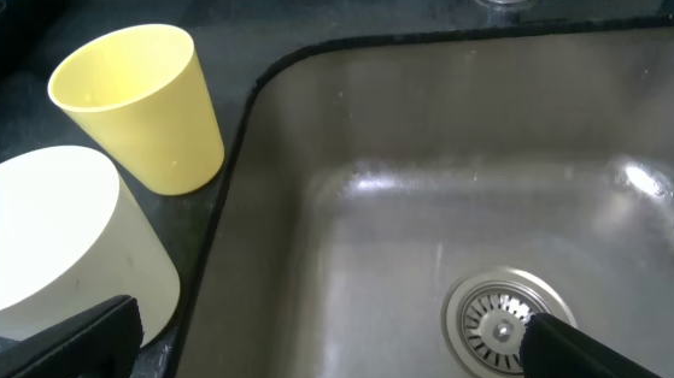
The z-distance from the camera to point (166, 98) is 19.9 cm.
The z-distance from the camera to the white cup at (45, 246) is 13.9 cm.
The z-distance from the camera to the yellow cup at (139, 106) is 19.5 cm.
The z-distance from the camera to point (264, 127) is 34.3 cm.
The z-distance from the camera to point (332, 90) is 38.9 cm.
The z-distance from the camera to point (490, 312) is 38.2 cm.
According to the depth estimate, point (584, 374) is 7.5 cm from the camera.
